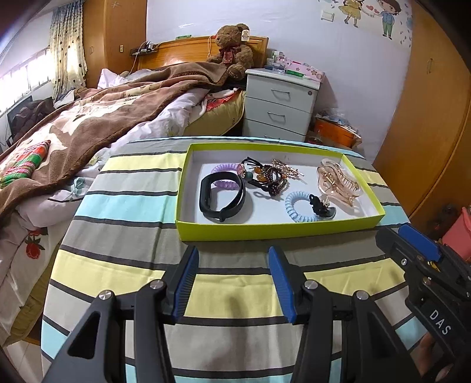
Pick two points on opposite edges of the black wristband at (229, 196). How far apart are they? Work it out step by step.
Physical size ≈ 5.2 cm
Endpoints: (200, 195), (245, 198)
Size in pixels = √((245 − 200)² + (198 − 195)²) = 45 px
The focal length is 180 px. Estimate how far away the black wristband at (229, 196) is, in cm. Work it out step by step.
Depth = focal length × physical size ÷ size in pixels = 180 × 5.2 ÷ 45 = 20.8 cm
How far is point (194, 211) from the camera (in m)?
0.213
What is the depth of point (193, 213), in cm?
21.0
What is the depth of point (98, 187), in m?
0.232
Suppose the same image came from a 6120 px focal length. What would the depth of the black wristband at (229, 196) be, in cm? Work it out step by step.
Depth = focal length × physical size ÷ size in pixels = 6120 × 5.2 ÷ 45 = 707.2 cm
